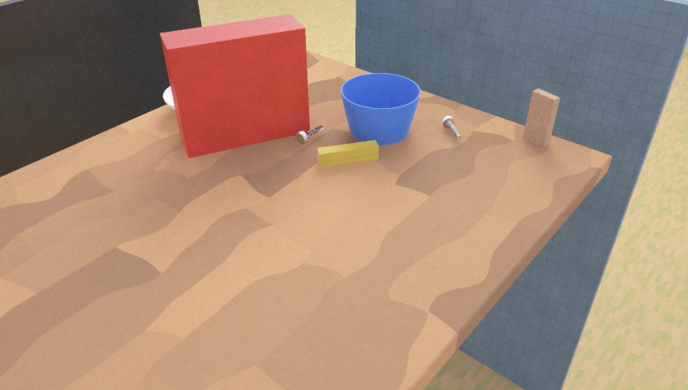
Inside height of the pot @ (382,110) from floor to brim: 65 millimeters
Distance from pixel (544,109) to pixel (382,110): 239 millimeters
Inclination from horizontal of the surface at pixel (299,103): 90 deg
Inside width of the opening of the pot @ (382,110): 118 millimeters
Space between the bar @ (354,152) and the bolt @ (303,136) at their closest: 46 millimeters
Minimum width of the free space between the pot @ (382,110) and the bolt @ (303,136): 38 millimeters
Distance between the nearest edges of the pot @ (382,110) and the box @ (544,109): 164 millimeters
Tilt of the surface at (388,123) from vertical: 11 deg
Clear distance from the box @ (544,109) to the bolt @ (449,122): 99 millimeters
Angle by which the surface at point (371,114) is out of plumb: 9 deg
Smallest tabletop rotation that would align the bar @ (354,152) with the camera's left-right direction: 14 deg
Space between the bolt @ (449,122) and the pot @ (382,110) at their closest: 50 millimeters
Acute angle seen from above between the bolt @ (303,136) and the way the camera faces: 43 deg
